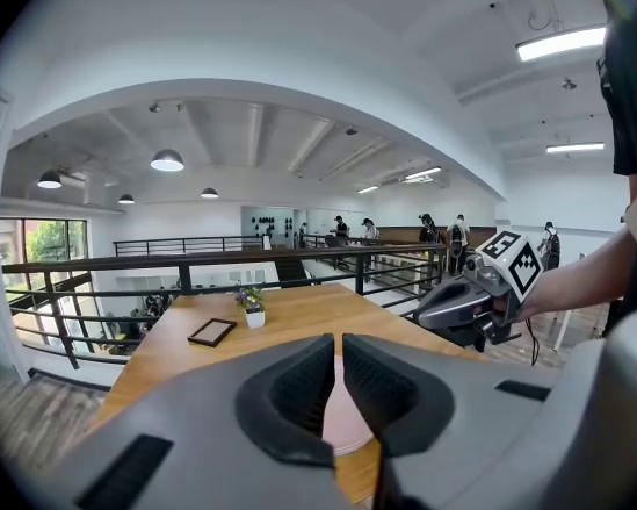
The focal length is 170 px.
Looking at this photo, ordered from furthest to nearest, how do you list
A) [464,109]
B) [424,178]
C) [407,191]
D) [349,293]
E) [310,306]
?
[407,191] → [424,178] → [464,109] → [349,293] → [310,306]

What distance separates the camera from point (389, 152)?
4.019 metres

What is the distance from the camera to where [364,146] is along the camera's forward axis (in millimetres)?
4041

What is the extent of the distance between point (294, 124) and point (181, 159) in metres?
2.562

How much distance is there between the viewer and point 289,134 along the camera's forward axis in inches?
151.58

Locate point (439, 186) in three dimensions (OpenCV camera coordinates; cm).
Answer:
(368.3, -212.4, 445.4)

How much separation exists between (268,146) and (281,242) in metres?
3.043

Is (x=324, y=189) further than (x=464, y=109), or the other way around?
(x=324, y=189)

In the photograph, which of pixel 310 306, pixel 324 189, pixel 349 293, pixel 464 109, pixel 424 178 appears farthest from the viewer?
pixel 324 189

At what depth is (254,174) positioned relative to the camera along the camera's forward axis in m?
5.390

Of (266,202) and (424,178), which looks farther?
(266,202)

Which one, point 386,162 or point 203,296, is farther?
point 386,162

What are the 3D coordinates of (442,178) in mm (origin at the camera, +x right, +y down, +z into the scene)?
(3653, -2295, 4208)

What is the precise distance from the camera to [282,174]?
568.0cm

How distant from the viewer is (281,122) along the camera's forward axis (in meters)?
3.356

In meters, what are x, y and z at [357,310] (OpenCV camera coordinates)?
(0.177, 0.255, 0.764)

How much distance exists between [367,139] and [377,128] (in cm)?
286.1

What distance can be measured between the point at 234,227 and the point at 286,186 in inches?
86.38

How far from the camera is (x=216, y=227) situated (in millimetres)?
5325

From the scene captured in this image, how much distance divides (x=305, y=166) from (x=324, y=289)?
5.564 meters

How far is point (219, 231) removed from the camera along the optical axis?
5390 mm

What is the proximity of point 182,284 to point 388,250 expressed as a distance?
60.65 inches

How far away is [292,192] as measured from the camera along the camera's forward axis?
5929 millimetres
